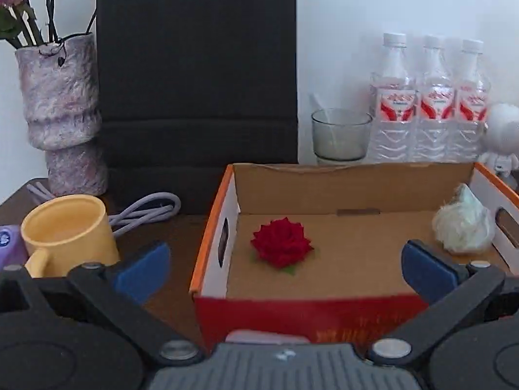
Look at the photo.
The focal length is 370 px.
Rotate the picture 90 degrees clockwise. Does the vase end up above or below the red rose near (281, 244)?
Above

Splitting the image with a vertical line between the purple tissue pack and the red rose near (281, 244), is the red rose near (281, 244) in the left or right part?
Right

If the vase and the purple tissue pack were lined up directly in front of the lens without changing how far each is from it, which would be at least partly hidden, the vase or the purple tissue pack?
The vase

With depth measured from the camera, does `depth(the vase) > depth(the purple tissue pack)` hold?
Yes

